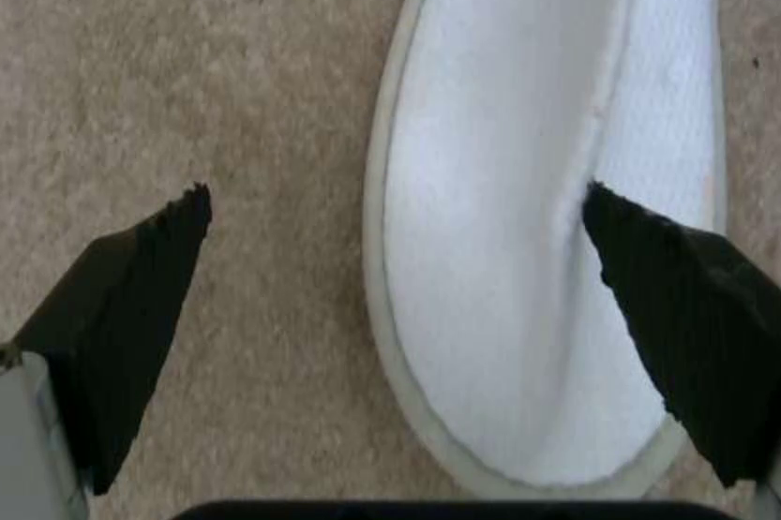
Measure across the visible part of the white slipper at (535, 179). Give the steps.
True span ≈ 12.5 cm
Opposite edges: (366, 178), (724, 182)
Apparent span = √((724 − 366)² + (182 − 178)²) = 358 px
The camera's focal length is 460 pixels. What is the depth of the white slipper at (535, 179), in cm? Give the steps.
Distance from the camera = focal length × true span / apparent span = 460 × 12.5 / 358 = 16.1 cm
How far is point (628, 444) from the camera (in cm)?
14.4
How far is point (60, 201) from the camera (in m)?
0.15
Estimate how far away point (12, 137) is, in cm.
15.7
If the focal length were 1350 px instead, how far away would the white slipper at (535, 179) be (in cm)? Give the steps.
Distance from the camera = focal length × true span / apparent span = 1350 × 12.5 / 358 = 47.1 cm
